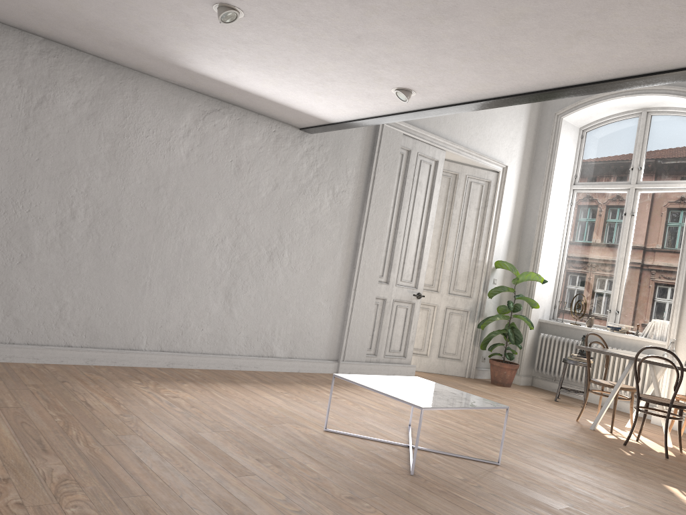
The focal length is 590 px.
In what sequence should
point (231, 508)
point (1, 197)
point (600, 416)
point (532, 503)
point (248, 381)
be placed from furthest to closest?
point (600, 416) → point (248, 381) → point (1, 197) → point (532, 503) → point (231, 508)

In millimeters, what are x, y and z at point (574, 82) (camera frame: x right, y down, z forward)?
(1408, -1097, 3614)

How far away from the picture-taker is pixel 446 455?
3.97 metres

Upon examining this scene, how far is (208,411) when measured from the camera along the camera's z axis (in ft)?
13.4

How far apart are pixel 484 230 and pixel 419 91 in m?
4.07

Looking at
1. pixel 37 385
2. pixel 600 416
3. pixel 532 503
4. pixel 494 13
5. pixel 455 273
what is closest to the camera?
pixel 494 13

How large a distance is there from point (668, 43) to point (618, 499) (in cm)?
262

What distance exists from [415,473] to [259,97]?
3.32 meters

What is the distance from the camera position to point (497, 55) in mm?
3421

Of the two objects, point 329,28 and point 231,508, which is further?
point 329,28

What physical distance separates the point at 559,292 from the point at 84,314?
631 cm

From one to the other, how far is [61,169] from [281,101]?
1.86m

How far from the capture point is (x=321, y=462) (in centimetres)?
338

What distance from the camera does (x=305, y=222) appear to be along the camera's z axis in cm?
613

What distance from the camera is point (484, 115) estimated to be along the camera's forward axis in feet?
25.5

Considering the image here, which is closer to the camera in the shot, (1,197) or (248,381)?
(1,197)

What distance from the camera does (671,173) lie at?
24.6 ft

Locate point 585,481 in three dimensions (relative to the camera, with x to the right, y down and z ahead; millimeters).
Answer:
(1589, 1437, 3899)

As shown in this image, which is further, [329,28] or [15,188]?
[15,188]

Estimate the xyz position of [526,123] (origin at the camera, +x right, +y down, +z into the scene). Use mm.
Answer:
(2570, -1956, 8334)

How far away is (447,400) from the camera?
12.4 feet

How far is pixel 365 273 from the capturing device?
6.71 m

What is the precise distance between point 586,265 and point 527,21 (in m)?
5.93
